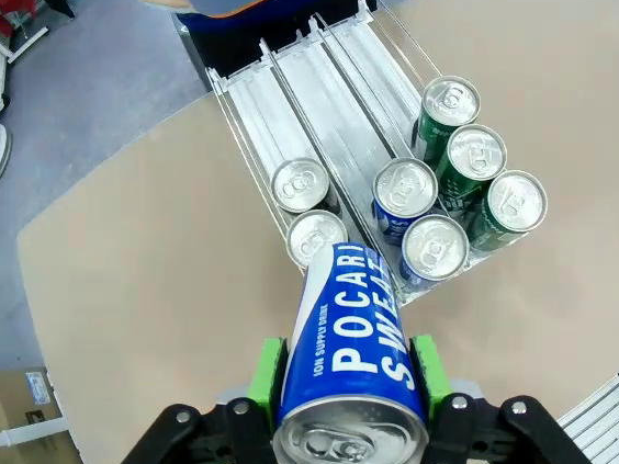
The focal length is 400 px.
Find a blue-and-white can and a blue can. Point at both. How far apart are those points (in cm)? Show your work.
Blue-and-white can: pixel (406, 187), depth ≈ 31.3 cm
Blue can: pixel (350, 419), depth ≈ 10.4 cm
Difference across the image ≈ 10.1 cm
Depth difference = 31.3 - 10.4 = 20.9 cm
Straight-line distance = √(difference across the image² + depth difference²) = √(10.1² + 20.9²) = 23.2 cm
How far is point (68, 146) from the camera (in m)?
1.52
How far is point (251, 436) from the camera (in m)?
0.09
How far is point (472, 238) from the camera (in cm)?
39.7
